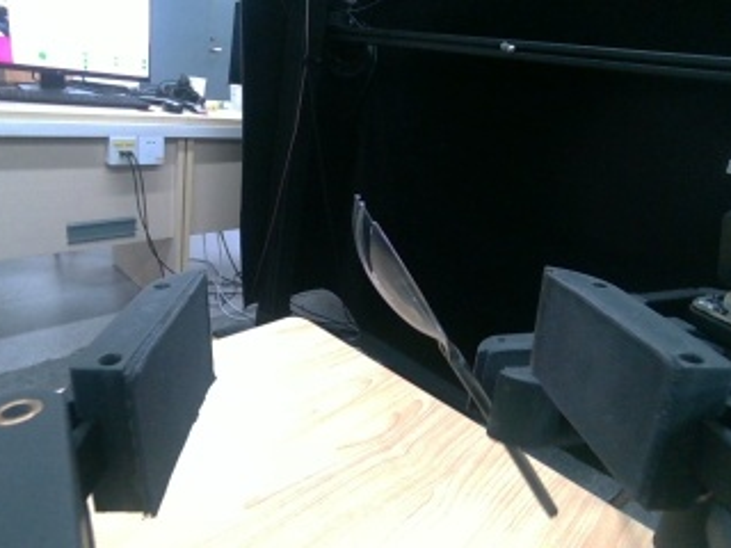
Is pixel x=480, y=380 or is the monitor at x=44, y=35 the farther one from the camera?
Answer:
The monitor at x=44, y=35
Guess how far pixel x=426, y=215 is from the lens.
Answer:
1.441 m
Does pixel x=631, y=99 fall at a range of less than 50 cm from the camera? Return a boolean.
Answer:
False
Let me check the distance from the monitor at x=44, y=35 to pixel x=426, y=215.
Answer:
1.287 m
